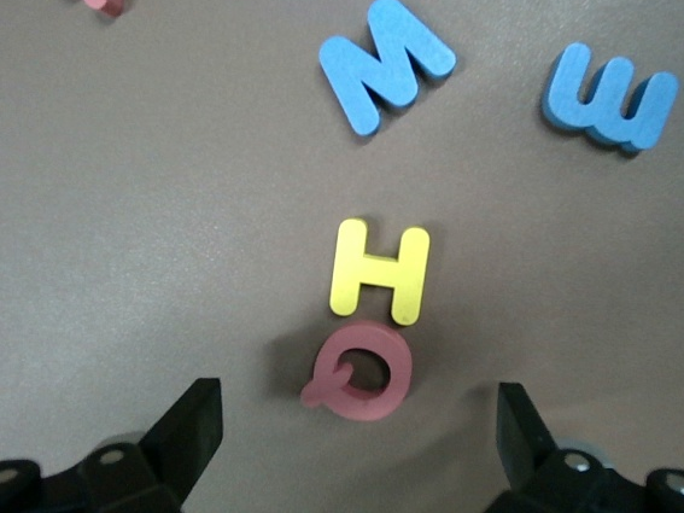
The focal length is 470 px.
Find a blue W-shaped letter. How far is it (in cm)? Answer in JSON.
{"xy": [401, 35], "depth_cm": 14.4}
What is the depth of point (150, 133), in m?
0.159
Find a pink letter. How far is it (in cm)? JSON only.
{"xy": [328, 389], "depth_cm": 15.5}
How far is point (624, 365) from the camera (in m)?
0.155
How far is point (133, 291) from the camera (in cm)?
16.4
